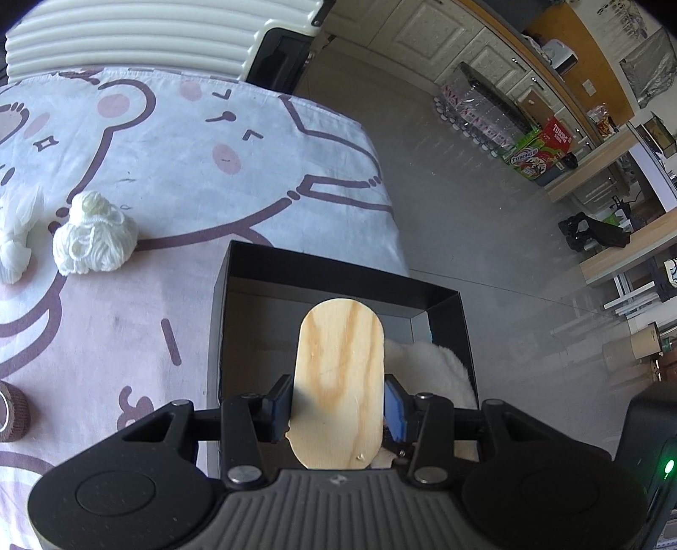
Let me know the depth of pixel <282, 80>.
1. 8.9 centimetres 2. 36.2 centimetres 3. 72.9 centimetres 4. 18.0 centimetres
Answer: 2. 36.2 centimetres
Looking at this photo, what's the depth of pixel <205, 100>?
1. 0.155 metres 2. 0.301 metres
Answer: 2. 0.301 metres
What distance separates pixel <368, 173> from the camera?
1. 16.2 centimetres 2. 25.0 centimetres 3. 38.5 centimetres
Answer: 3. 38.5 centimetres
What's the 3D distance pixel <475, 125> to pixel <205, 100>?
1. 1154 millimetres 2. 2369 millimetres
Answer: 1. 1154 millimetres
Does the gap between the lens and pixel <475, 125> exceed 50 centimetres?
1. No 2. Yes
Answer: 2. Yes
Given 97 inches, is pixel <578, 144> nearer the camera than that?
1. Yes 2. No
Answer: 1. Yes
